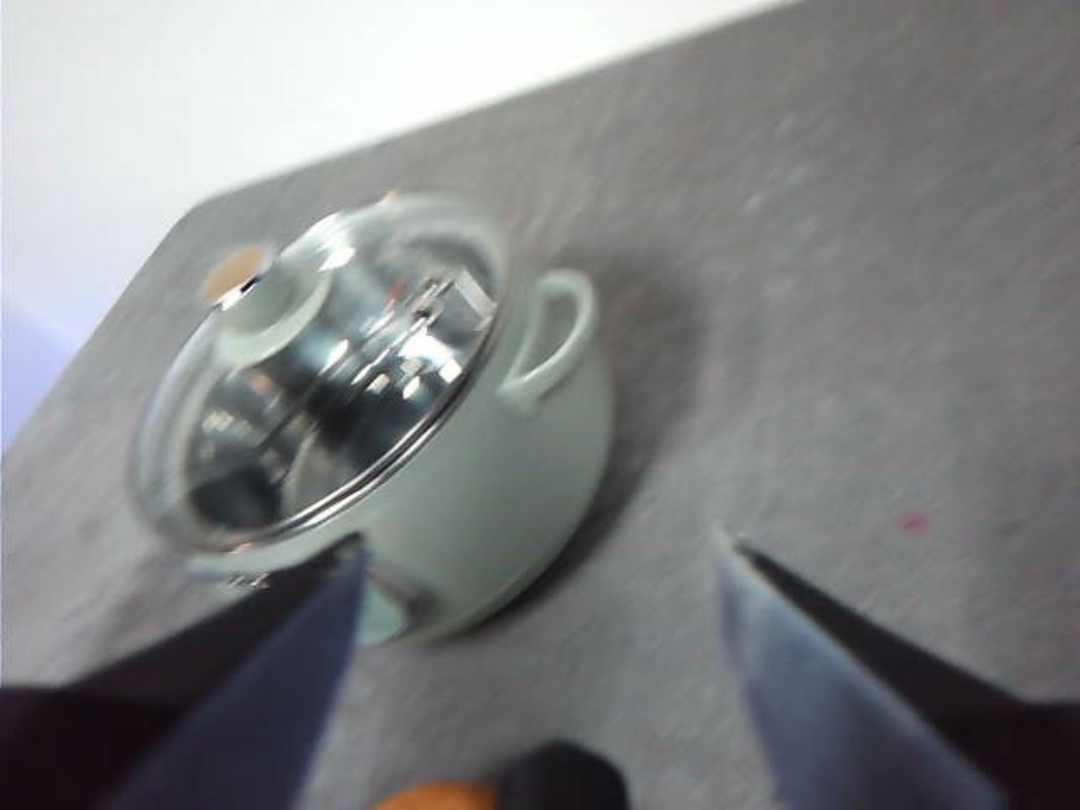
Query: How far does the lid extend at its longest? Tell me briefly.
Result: The longest visible dimension of the lid is 21.9cm.
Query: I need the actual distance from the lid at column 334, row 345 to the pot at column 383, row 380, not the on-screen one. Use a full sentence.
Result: Taking depth into account, the lid at column 334, row 345 and the pot at column 383, row 380 are 3.9cm apart.
